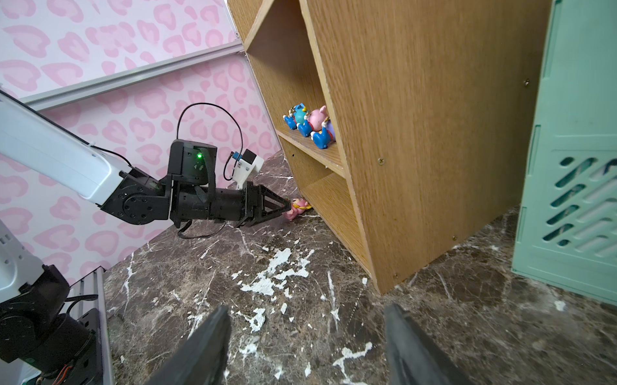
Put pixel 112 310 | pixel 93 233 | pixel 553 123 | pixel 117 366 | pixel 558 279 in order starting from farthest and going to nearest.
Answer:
pixel 93 233, pixel 112 310, pixel 117 366, pixel 558 279, pixel 553 123

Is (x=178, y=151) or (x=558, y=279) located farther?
(x=178, y=151)

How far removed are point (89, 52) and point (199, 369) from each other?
81.9 centimetres

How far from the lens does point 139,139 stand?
65.0 centimetres

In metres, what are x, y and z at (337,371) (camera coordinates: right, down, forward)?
(0.031, 0.178, 0.231)

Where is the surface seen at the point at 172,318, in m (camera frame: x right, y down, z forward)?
(-0.233, 0.201, 0.371)

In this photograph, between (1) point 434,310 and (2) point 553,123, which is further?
(1) point 434,310

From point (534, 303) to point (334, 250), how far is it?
0.780 feet

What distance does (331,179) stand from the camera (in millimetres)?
532

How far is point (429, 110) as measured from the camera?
20.7 centimetres

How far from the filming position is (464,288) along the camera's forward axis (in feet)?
0.840

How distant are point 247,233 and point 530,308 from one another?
0.462 metres

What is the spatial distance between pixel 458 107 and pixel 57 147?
469 mm

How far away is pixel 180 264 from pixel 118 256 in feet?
1.023

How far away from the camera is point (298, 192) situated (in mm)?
584

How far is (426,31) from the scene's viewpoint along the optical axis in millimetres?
178

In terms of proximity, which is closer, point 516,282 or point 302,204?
point 516,282

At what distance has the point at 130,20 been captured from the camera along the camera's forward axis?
1.970ft

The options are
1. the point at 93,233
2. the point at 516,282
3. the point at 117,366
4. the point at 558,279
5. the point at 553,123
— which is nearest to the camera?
the point at 553,123

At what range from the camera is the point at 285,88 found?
448 millimetres

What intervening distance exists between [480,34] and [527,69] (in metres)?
0.091

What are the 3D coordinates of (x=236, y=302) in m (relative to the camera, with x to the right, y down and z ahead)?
(-0.116, 0.166, 0.350)

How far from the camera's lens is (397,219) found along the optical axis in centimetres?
23.9
